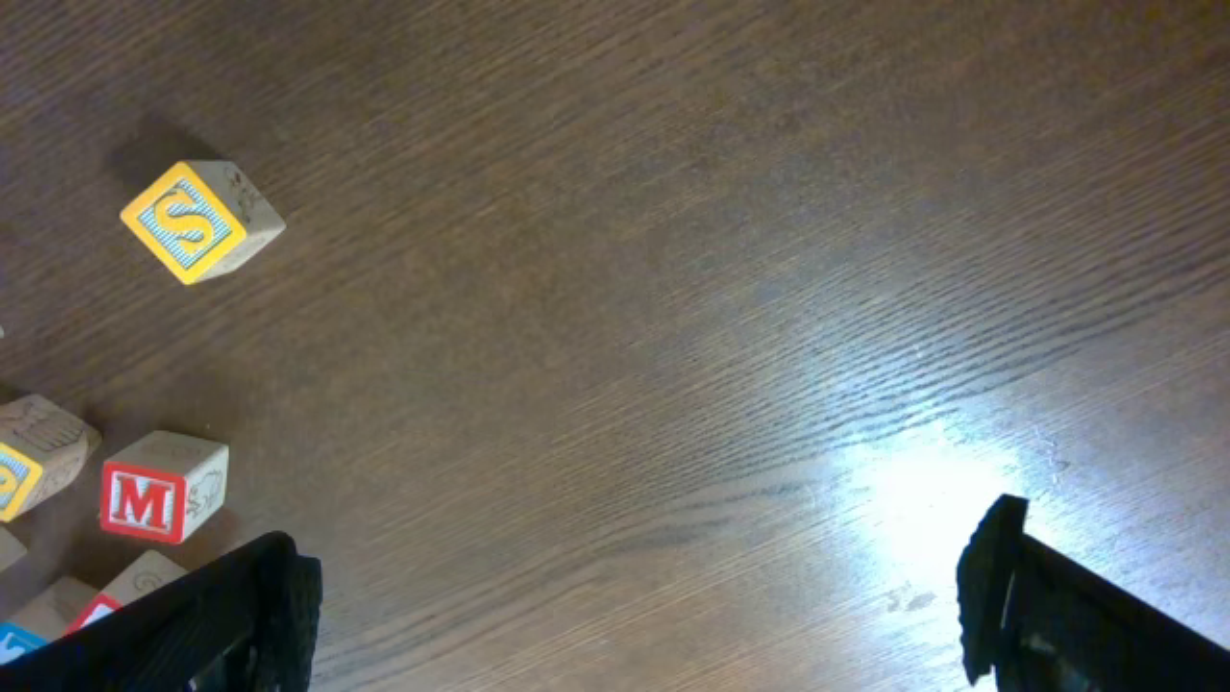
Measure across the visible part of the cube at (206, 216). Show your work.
True size ≈ 4.1 cm
Edges: (157, 258), (249, 180)
Size in pixels = √((249 − 157)² + (258 − 180)²) = 121 px
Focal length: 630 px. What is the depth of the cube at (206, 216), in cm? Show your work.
Depth = focal length × true size ÷ size in pixels = 630 × 4.1 ÷ 121 = 21.3 cm
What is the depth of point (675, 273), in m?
0.250
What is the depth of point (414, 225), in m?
0.240
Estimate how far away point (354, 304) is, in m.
0.247
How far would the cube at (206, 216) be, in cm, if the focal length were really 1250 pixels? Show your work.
Depth = focal length × true size ÷ size in pixels = 1250 × 4.1 ÷ 121 = 42.4 cm
